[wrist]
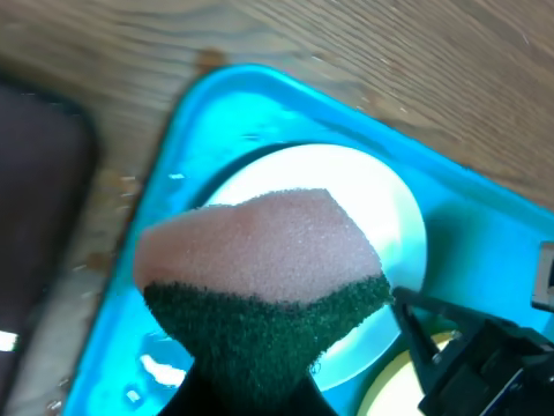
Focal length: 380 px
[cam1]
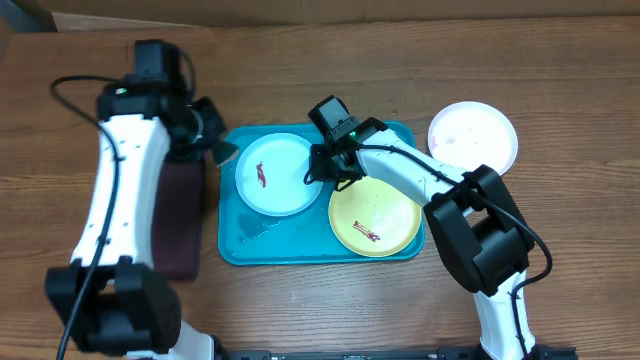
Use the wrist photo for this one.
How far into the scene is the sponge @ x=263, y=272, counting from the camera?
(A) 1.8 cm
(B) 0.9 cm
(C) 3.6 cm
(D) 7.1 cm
D
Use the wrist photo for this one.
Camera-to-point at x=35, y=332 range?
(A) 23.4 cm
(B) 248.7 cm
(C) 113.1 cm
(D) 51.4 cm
A
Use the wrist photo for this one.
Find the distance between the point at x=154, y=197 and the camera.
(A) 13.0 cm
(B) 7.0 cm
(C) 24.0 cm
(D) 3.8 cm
C
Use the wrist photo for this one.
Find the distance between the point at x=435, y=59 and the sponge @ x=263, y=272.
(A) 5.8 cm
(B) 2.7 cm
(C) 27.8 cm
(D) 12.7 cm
C
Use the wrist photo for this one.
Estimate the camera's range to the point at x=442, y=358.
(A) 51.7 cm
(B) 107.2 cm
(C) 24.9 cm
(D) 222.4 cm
C
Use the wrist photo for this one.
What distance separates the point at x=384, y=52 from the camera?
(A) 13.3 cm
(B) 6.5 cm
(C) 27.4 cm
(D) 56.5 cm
C
